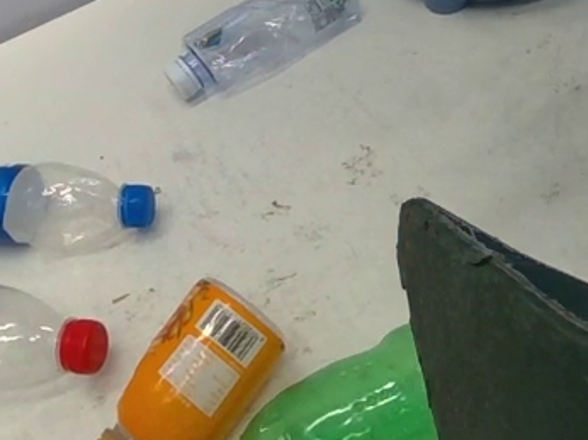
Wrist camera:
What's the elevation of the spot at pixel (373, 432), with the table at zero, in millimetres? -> It's 43 mm up.
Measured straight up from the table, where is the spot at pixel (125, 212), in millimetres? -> Its height is 30 mm.
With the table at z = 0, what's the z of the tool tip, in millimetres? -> I'd estimate 295 mm.
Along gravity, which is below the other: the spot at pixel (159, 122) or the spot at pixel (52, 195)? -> It's the spot at pixel (159, 122).
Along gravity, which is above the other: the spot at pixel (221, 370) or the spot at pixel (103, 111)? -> It's the spot at pixel (221, 370).
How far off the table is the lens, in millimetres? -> It's 408 mm up.
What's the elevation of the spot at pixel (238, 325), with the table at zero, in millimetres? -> Its height is 64 mm.
